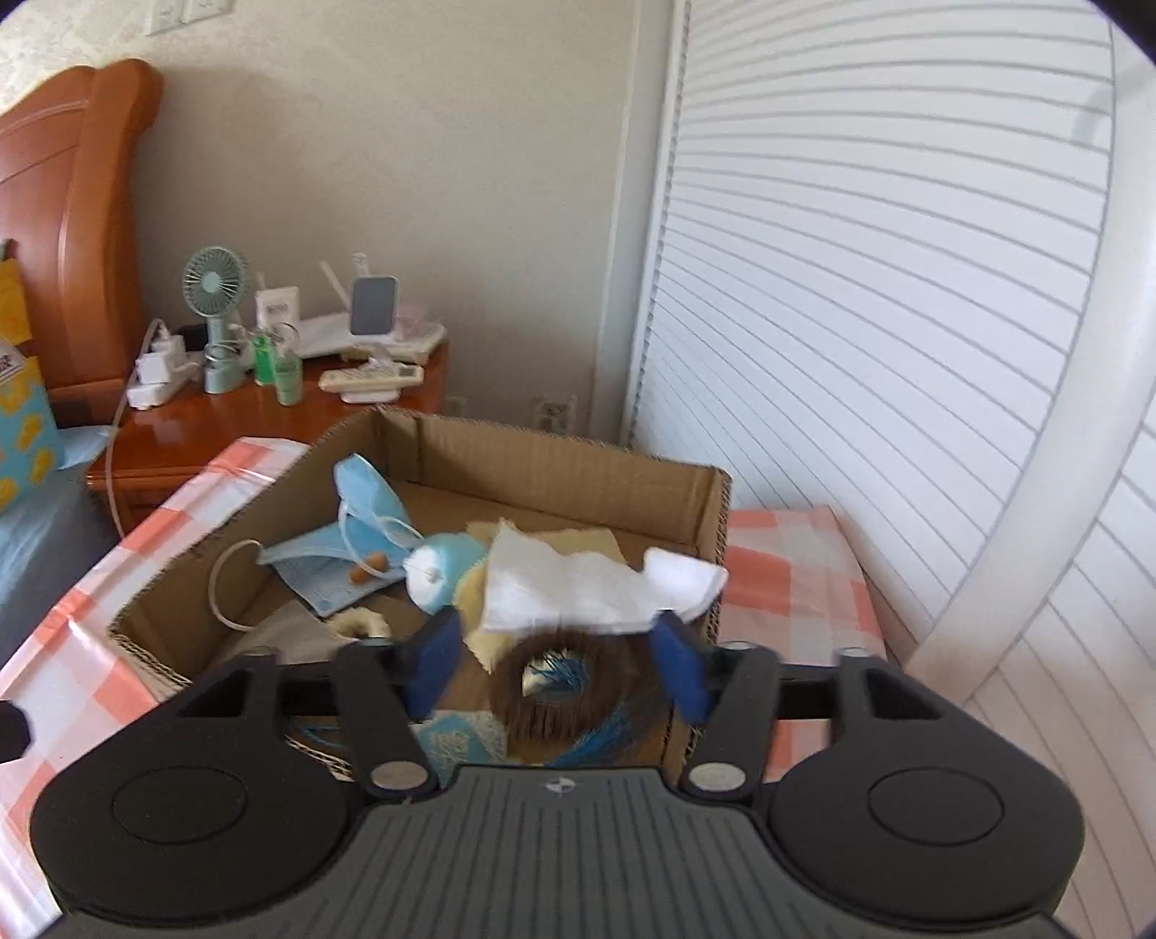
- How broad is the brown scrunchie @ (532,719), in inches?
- About 2.4 in.
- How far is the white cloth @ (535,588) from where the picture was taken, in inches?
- About 9.7 in.
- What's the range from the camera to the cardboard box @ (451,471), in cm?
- About 37.4 cm.
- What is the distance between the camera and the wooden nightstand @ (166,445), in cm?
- About 53.3 cm.
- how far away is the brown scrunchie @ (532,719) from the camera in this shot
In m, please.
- About 0.221 m.
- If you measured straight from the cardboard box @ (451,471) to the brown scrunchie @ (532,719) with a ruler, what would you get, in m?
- About 0.202 m.
